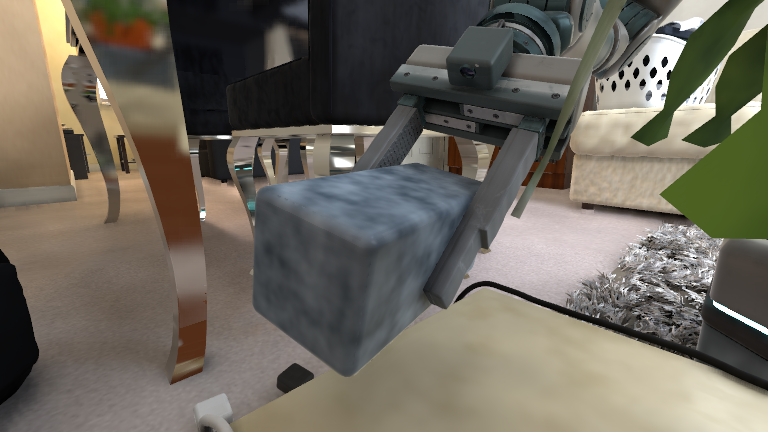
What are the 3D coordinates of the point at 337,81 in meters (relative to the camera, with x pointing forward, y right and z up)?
(0.531, -0.074, 0.213)

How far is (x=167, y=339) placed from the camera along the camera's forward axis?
64.8 centimetres

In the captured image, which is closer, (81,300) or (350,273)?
(350,273)

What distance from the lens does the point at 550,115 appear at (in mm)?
203

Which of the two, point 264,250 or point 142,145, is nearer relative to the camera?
point 264,250

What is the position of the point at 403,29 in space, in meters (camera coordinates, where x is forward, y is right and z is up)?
(0.594, 0.035, 0.331)

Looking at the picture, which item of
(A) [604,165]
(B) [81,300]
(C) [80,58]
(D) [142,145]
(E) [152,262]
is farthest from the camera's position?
(A) [604,165]

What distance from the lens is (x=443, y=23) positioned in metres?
0.655

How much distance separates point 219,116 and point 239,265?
87.4cm

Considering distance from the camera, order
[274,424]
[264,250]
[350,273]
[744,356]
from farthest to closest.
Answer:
[744,356] > [274,424] > [264,250] > [350,273]

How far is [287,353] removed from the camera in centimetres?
60.3

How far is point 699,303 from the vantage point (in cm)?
74.5

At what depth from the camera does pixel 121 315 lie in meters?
0.738

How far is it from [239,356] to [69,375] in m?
0.263

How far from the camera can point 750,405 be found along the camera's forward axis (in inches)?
7.77

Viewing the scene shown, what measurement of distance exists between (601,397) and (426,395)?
106 millimetres

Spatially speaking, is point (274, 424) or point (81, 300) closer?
point (274, 424)

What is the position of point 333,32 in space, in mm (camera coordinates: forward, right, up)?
(510, -77, 279)

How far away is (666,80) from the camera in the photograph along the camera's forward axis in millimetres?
1560

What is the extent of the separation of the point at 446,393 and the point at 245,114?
2.505 ft

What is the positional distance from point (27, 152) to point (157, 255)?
1.701 meters

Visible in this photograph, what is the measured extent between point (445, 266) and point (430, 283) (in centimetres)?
1.2

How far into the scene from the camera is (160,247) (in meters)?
1.210
